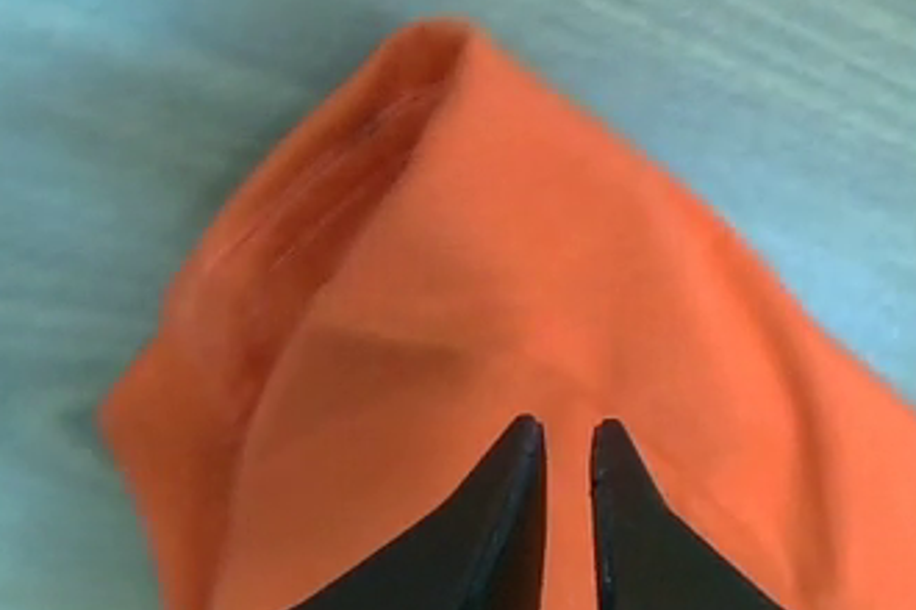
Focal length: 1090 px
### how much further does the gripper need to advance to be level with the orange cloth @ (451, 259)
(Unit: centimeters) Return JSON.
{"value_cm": 3}

